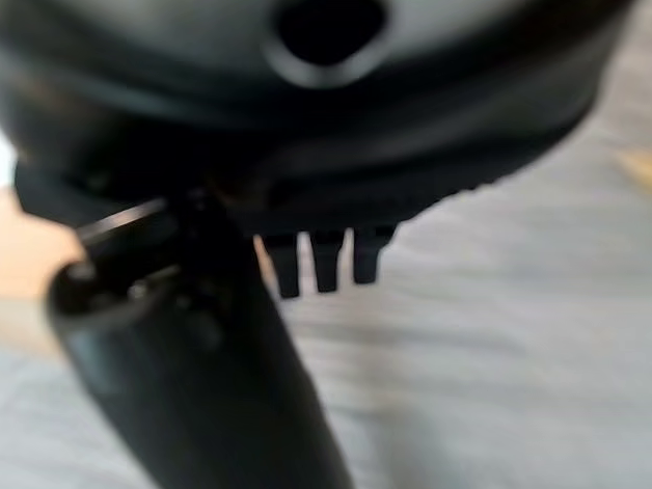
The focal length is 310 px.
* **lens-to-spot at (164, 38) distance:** 5 centimeters.
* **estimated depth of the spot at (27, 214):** 6 centimeters.
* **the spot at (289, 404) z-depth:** 8 centimeters.
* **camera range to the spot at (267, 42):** 5 centimeters.
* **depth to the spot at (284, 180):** 6 centimeters.
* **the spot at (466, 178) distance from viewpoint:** 7 centimeters.
